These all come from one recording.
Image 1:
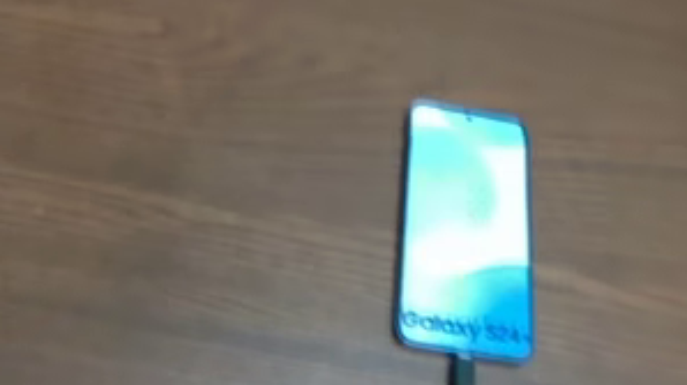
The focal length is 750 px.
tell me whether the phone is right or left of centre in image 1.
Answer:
right
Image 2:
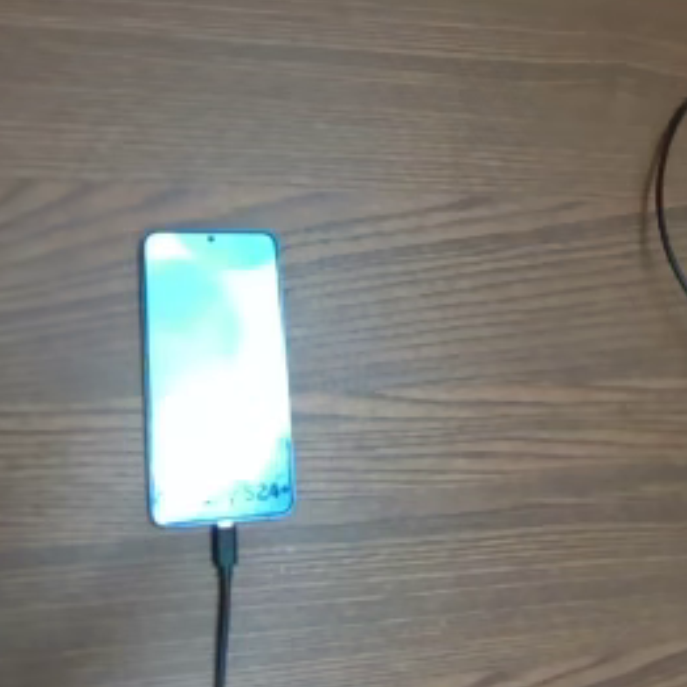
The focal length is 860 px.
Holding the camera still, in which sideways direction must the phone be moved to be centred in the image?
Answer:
right
